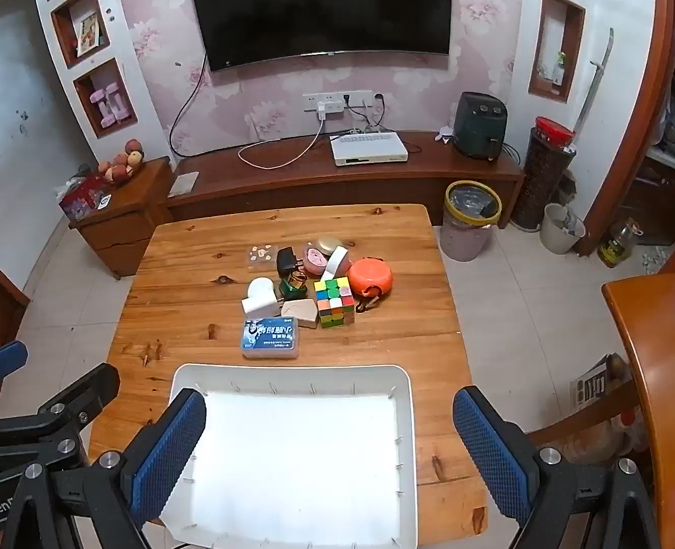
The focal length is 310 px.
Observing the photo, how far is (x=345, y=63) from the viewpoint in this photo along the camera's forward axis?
121.1 centimetres

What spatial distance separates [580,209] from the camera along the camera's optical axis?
133.4cm

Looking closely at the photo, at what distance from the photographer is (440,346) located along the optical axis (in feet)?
1.549

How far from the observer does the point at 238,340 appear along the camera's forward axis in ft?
1.620

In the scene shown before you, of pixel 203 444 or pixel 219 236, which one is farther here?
pixel 219 236

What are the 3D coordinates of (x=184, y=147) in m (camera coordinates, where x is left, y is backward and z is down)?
(0.813, -1.466, -0.701)

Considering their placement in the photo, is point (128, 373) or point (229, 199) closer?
point (128, 373)

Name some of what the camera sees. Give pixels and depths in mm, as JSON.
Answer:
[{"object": "clutter", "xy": [321, 288], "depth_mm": 484}]

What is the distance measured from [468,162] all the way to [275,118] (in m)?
0.946

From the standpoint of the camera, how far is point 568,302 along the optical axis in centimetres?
123.5

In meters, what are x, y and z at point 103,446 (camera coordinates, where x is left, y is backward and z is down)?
(0.401, -0.367, 0.282)

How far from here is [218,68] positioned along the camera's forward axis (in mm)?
1110

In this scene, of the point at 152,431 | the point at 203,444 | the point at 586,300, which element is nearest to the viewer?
the point at 152,431

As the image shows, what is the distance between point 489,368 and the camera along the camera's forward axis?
107.9 centimetres

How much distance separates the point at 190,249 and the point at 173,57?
1.133 metres

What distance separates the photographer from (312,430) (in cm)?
39.8

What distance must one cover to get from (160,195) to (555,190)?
2016 mm

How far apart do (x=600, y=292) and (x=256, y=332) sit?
68.34 inches
